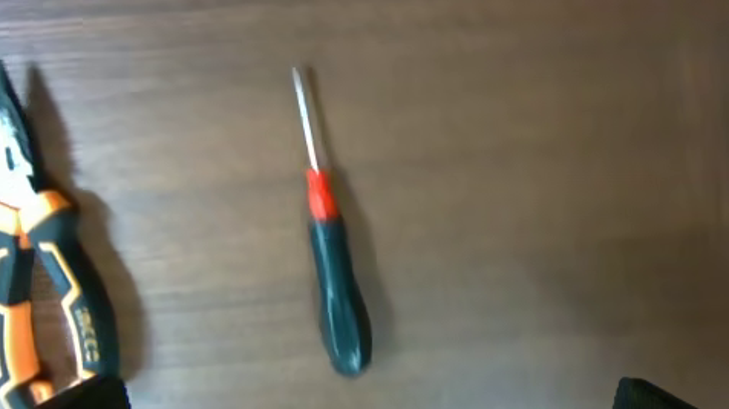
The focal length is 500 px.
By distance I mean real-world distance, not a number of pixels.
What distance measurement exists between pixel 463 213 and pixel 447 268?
29mm

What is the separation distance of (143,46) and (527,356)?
0.245 meters

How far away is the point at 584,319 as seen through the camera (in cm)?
25.2

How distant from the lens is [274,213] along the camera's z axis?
246 mm

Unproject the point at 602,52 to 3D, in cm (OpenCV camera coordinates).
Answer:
(11.9, -7.6, 24.7)

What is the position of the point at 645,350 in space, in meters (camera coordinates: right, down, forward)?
(0.147, 0.076, 0.253)

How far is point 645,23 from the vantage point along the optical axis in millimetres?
247

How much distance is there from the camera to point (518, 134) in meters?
0.247

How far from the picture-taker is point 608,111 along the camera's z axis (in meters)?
0.248

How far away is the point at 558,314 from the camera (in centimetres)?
25.1

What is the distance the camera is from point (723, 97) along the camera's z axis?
9.81 inches

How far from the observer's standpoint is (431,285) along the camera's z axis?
0.817ft

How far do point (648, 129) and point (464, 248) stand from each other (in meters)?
0.111

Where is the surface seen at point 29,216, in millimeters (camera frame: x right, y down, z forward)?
(-151, 6, 224)

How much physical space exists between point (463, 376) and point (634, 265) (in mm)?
105

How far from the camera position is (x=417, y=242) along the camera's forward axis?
0.248m

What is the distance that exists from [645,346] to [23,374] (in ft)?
1.003

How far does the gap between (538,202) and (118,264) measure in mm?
211
